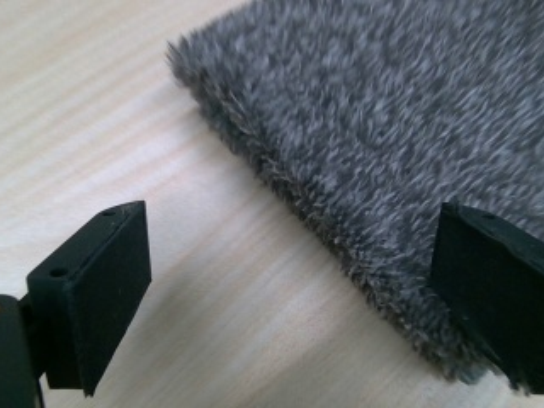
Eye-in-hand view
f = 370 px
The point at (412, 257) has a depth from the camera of 3.9 in.
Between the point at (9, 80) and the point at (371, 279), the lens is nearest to the point at (371, 279).
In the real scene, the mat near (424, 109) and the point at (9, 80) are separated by 6.0 in, point to point.
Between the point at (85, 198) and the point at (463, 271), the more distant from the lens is the point at (85, 198).
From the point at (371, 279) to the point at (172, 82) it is 4.0 in.
